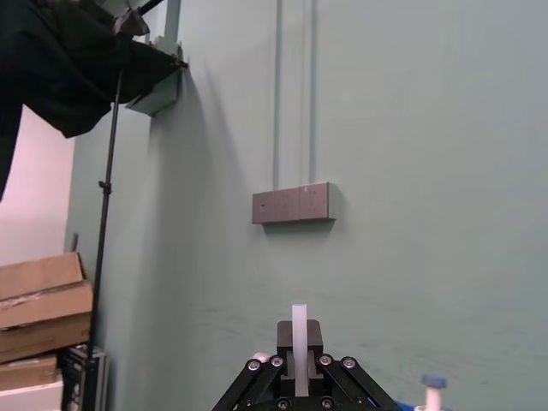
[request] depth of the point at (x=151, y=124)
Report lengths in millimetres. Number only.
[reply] 1568
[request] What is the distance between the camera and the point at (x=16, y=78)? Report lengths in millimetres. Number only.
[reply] 1001
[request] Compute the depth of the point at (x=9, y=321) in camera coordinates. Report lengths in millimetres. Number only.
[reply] 1458
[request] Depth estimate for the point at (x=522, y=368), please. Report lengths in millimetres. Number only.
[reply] 538
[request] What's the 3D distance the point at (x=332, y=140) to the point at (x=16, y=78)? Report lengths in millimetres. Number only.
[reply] 959
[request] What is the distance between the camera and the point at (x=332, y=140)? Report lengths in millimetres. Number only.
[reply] 840
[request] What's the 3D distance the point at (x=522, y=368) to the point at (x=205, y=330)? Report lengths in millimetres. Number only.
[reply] 876
